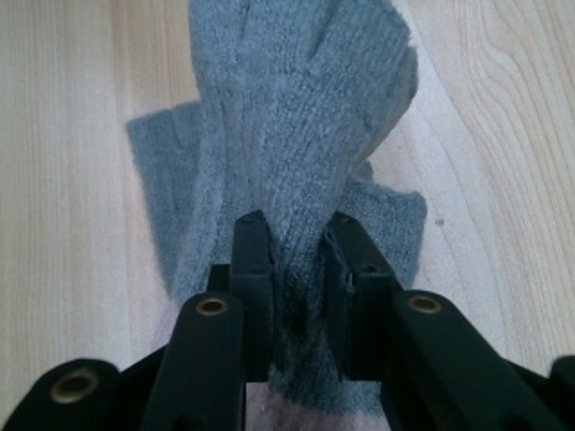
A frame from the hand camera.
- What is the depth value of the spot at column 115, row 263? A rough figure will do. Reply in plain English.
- The spot at column 115, row 263 appears at a camera distance of 18 cm.
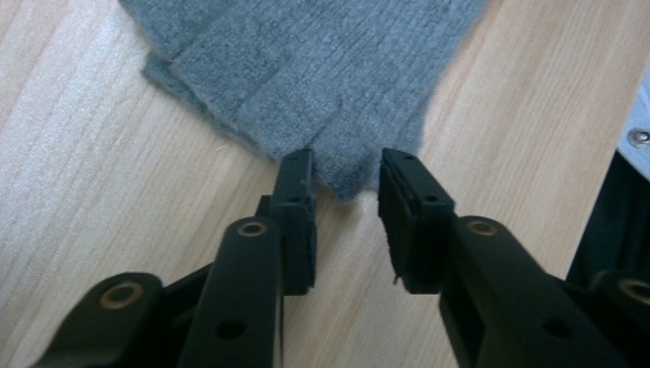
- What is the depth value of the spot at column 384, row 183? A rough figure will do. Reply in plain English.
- The spot at column 384, row 183 appears at a camera distance of 10 cm.
